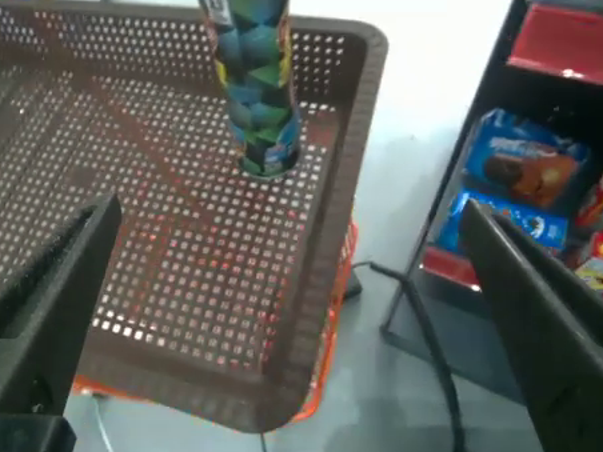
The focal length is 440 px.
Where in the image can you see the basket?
(28,191)

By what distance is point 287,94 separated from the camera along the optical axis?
0.33 m

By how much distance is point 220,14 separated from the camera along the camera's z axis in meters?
0.26

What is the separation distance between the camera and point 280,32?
0.941ft

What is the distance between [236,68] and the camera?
0.30 meters

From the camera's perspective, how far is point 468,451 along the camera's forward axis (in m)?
0.96

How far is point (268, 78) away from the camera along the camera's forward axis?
0.31 meters
